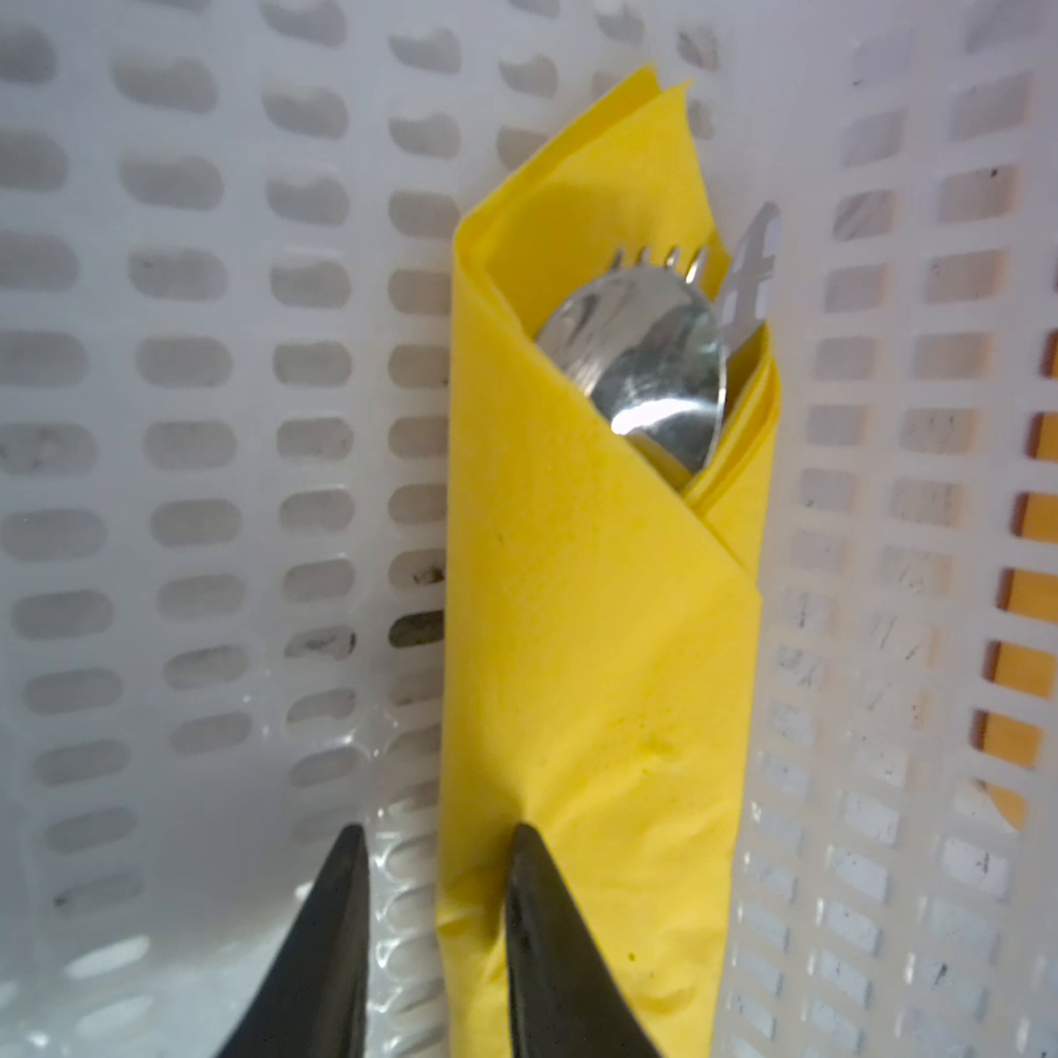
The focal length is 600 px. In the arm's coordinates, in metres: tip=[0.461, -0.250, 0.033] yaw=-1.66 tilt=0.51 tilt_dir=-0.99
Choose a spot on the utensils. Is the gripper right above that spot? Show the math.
Utensils: at (637, 367)
Where the gripper would land: (437, 865)
Error right in the picture ≈ 0.025 m
Error up in the picture ≈ 0.071 m
Picture right, in the arm's axes = (cos(yaw), sin(yaw)) = (cos(-1.66), sin(-1.66)) = (-0.089, -0.996)
Picture up, in the arm's axes = (-sin(yaw), cos(yaw)) = (0.996, -0.089)
Move = error right × picture right + error up × picture up = 0.025 × (-0.089, -0.996) + 0.071 × (0.996, -0.089) = (0.068, -0.031) m
Goal = tip + move = (0.461, -0.250) + (0.068, -0.031) = (0.529, -0.281) m
Distance to move = √(0.068² + (-0.031)²) = 0.075 m
Lined up (within 0.02 m)? 0.075 ≥ 0.02, so no
